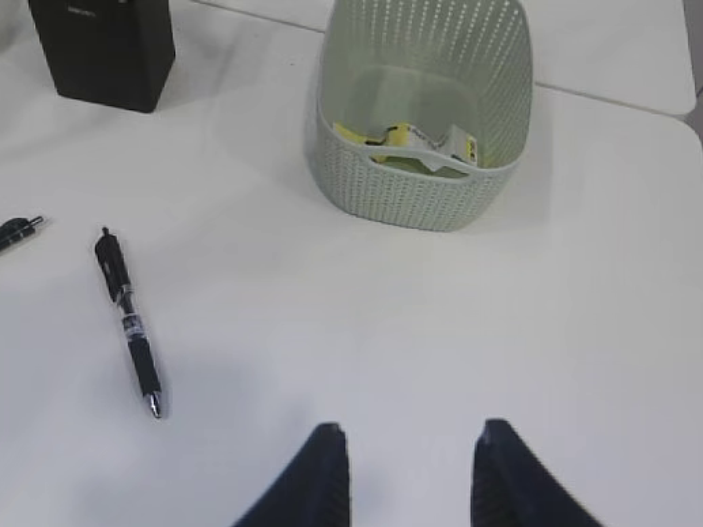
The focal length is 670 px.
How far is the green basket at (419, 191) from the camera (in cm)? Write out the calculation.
Physical size ≈ 16.1 cm
Edges: (313, 115), (529, 115)
Apparent size = 529 - 313 = 216 px
Distance from the camera = focal length × physical size / apparent size = 670 × 16.1 / 216 = 49.9 cm
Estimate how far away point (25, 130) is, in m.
0.51
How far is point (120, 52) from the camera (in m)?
0.48
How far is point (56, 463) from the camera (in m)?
0.39
